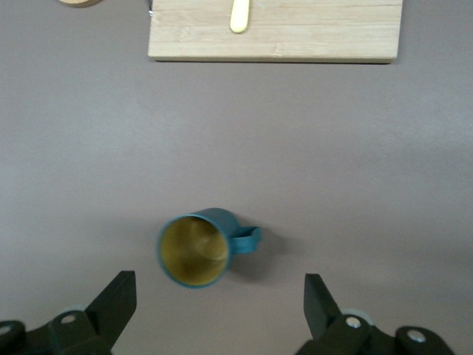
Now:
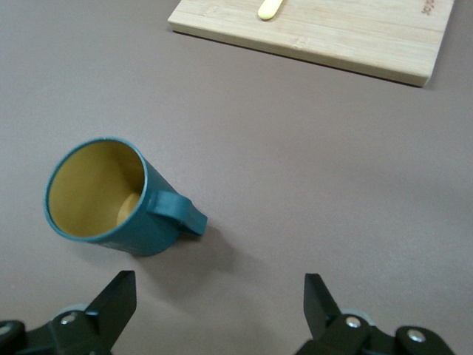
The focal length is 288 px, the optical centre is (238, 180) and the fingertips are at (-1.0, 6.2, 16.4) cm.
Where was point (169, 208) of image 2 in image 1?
[247, 247]
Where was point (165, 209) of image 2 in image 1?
[245, 249]
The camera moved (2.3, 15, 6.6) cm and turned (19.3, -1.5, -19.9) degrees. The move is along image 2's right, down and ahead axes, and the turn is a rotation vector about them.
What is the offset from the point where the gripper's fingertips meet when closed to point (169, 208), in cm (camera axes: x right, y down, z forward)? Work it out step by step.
In image 1: (247, 247)
Lens distortion: small
Corrected for the turn = (247, 247) rotated by (-19.3, 1.5, 19.9) degrees = (211, 361)
Parallax in y = 361 - 208 = 153 px
Pixels from centre = 361 - 180 = 181 px
Depth = (focal length × move down - pixels from centre × move ahead) / parallax = (288 × 15 - 181 × 6.6) / 153 = (4320 - 1194.6) / 153 = 3125.4 / 153 = 20.4 cm
Right of the camera = (x - centre x) × depth / focal length = (169 - 238) × 20.4 / 288 = -4.9 cm
Down from the camera = (y - centre y) × depth / focal length = (208 - 180) × 20.4 / 288 = 2.0 cm
From the fingertips = (right, down, depth) - fingertips = (-4.9, 2.0, 20.4) - (-1.0, 6.2, 16.4) = (-3.9, -4.2, 4.0) cm
Would the fingertips close on that exact spot? no
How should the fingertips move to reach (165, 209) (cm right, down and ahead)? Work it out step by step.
In image 1: (245, 249)
Lens distortion: small
Corrected for the turn = (245, 249) rotated by (-19.3, 1.5, 19.9) degrees = (208, 362)
Parallax in y = 362 - 209 = 153 px
Pixels from centre = 362 - 180 = 182 px
Depth = (focal length × move down - pixels from centre × move ahead) / parallax = (288 × 15 - 182 × 6.6) / 153 = (4320 - 1201.2) / 153 = 3118.8 / 153 = 20.4 cm
Right of the camera = (x - centre x) × depth / focal length = (165 - 238) × 20.4 / 288 = -5.2 cm
Down from the camera = (y - centre y) × depth / focal length = (209 - 180) × 20.4 / 288 = 2.1 cm
From the fingertips = (right, down, depth) - fingertips = (-5.2, 2.1, 20.4) - (-1.0, 6.2, 16.4) = (-4.2, -4.1, 4.0) cm
Would the fingertips close on that exact spot? no
